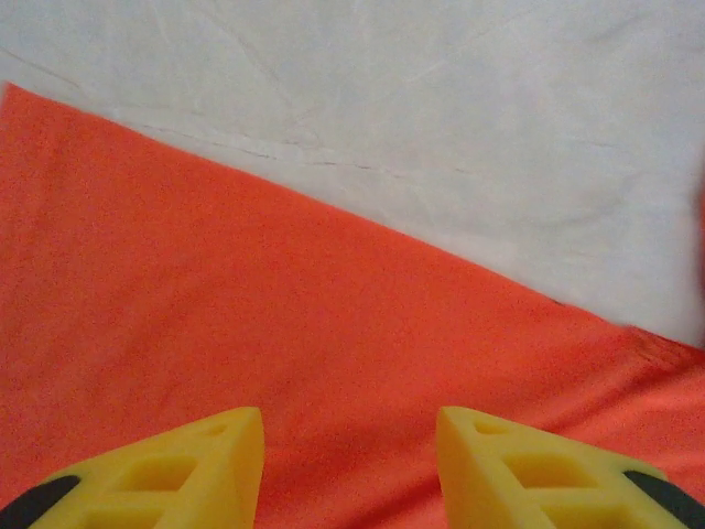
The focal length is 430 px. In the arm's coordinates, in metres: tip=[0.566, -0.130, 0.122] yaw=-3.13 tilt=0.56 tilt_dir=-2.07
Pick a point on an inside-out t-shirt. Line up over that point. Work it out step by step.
Inside-out t-shirt: pixel (220, 331)
Where the gripper would land: (288, 362)
Gap right in the picture ~ -0.025 m
Gap up in the picture ~ 0.014 m
Picture right, in the arm's axes = (cos(yaw), sin(yaw)) = (cos(-3.13), sin(-3.13)) = (-1.000, -0.012)
Picture up, in the arm's axes = (-sin(yaw), cos(yaw)) = (0.012, -1.000)
Move = gap right * picture right + gap up * picture up = -0.025 * (-1.000, -0.012) + 0.014 * (0.012, -1.000) = (0.025, -0.014) m
Target = tip + move = (0.566, -0.130) + (0.025, -0.014) = (0.591, -0.144) m
Length of the move = sqrt(0.025**2 + (-0.014)**2) = 0.029 m
Lined up already (within 0.02 m)? 0.029 >= 0.02, so no
